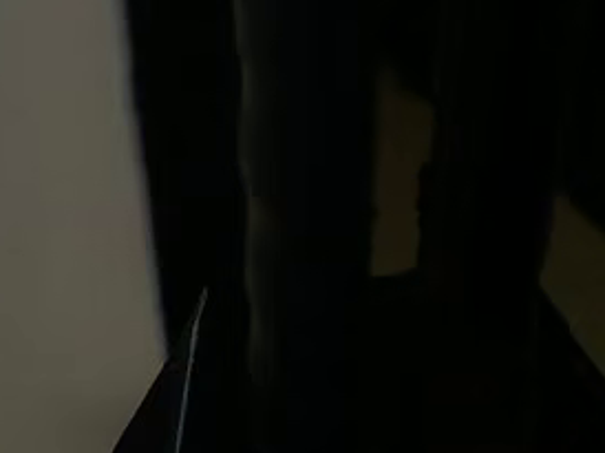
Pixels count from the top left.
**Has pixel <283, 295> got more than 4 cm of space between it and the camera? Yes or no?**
Yes

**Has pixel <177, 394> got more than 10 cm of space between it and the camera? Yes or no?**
No

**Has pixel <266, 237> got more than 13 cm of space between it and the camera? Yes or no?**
No

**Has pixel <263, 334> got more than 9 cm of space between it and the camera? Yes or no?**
No

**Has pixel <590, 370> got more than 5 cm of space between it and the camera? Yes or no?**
Yes

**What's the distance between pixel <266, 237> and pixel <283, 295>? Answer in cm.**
0.5 cm

